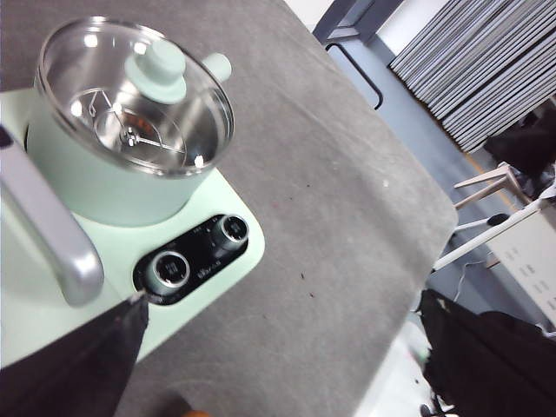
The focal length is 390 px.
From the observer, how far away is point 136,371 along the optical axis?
354 millimetres

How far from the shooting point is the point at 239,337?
427 mm

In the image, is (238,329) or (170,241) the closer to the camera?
(170,241)

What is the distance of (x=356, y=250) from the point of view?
61.7 cm

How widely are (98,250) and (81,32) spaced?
0.178 meters

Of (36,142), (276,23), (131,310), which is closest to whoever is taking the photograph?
(131,310)

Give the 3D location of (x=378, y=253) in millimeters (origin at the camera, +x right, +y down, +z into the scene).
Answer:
(153, 73, 646)

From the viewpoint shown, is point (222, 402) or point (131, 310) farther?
point (222, 402)

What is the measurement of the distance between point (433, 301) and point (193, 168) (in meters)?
0.245

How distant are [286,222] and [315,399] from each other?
22.8 centimetres

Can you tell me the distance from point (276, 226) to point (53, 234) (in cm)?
32.6

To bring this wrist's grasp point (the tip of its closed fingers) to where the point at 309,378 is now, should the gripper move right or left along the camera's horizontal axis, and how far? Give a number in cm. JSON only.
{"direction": "right", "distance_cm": 2.8}

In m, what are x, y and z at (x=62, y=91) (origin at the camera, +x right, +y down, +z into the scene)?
(-0.166, -0.088, 0.296)

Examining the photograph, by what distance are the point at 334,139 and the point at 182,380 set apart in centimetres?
51.7

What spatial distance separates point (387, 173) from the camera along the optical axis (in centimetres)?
80.2

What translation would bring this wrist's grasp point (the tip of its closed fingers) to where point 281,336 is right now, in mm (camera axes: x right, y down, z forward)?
(-4, 119, 335)

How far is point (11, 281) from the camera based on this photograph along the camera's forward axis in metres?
0.254

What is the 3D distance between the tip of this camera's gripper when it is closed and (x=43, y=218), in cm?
20.0

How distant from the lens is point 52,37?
0.295 m

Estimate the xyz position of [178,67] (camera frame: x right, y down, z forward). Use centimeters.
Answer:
(-8.2, -11.0, 30.6)

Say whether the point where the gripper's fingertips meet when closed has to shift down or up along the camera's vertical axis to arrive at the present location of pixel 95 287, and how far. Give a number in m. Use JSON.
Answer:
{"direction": "down", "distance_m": 0.023}

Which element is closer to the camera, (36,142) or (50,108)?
(50,108)

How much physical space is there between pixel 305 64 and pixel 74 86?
0.611 m

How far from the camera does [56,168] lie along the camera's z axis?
307mm

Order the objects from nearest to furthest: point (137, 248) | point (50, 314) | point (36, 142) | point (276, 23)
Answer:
point (50, 314)
point (36, 142)
point (137, 248)
point (276, 23)

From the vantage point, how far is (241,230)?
1.333 feet

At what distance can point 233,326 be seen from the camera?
1.412 ft
